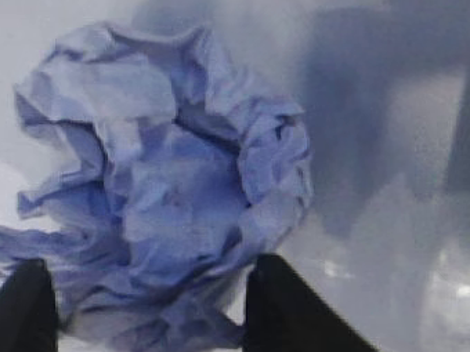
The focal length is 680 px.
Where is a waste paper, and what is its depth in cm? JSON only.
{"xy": [170, 202], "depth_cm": 11.8}
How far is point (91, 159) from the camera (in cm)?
13.0
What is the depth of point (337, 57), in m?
0.141
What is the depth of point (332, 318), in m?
0.094
